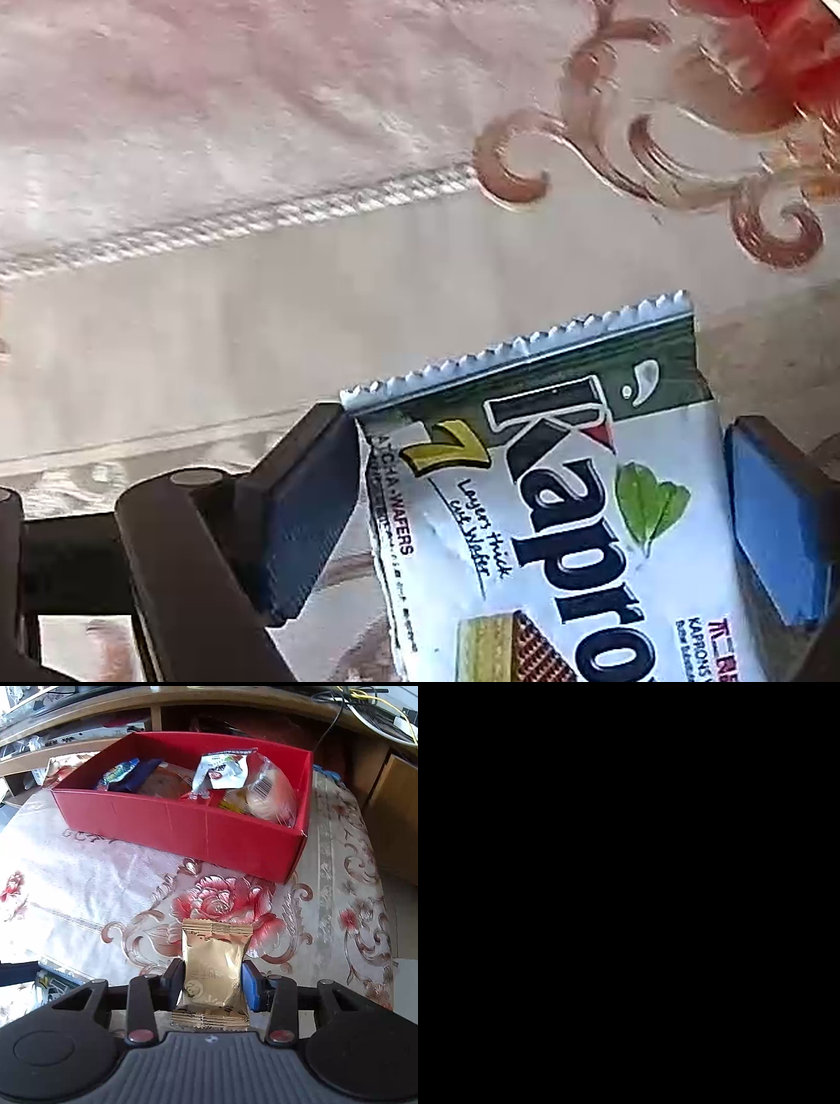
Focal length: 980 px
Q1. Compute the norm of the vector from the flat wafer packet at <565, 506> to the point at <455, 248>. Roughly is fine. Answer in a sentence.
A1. The distance is about 0.07 meters.

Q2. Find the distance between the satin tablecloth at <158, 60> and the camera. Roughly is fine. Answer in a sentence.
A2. The satin tablecloth at <158, 60> sits about 0.22 meters away.

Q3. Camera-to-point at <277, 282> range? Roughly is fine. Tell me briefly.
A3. 0.20 meters from the camera.

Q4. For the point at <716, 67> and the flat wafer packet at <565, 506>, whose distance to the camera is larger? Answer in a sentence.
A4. The more distant is the point at <716, 67>.

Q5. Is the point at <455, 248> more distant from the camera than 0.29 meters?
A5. no

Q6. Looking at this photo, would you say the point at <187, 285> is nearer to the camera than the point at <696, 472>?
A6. no

